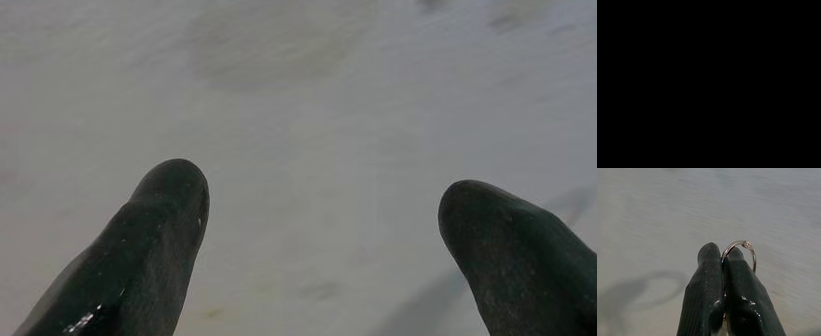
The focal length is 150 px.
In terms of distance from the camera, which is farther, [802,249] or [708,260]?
[802,249]

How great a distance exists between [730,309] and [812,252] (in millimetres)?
90

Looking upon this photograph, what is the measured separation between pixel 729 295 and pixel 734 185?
3.93 inches

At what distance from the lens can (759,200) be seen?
121 mm

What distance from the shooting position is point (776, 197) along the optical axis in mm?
115

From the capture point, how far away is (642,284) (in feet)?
0.645

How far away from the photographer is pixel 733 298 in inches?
2.40

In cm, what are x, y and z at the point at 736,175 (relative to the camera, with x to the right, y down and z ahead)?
(2.3, -6.5, 12.5)

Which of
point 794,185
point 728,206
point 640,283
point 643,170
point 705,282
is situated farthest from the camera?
point 640,283

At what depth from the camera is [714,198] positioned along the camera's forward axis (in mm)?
137

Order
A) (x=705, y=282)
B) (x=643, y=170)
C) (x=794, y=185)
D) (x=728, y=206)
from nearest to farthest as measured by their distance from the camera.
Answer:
(x=705, y=282), (x=794, y=185), (x=728, y=206), (x=643, y=170)

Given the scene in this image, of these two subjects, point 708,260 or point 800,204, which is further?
point 800,204

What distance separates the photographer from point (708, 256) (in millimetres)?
79

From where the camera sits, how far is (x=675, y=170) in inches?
5.81

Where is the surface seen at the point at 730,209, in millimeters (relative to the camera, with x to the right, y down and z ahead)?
(19, -38, 133)

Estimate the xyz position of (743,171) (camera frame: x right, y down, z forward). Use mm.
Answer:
(28, -66, 122)

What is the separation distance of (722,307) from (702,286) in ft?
0.037

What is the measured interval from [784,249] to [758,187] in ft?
0.176

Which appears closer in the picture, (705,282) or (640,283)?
(705,282)

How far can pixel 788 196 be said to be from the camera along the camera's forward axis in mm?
111

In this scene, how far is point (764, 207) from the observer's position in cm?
12.0
